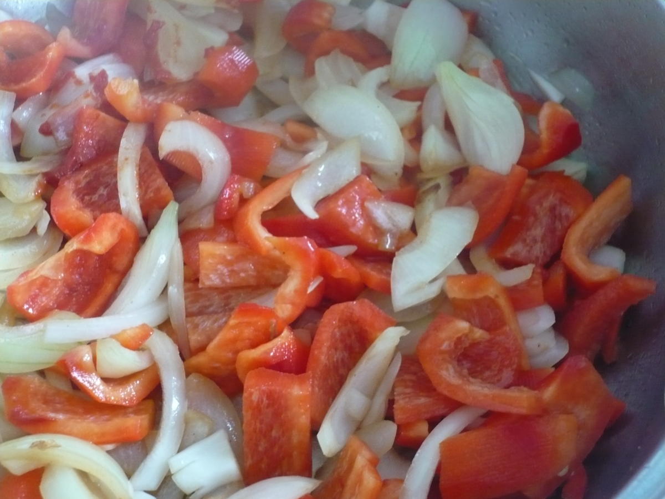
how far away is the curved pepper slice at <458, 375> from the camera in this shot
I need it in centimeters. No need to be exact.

30 cm

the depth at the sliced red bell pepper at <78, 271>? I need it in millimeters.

332 mm

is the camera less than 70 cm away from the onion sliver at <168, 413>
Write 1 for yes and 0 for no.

1

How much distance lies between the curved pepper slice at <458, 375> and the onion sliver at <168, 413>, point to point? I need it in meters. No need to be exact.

0.09 m

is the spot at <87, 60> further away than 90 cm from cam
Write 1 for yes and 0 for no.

0

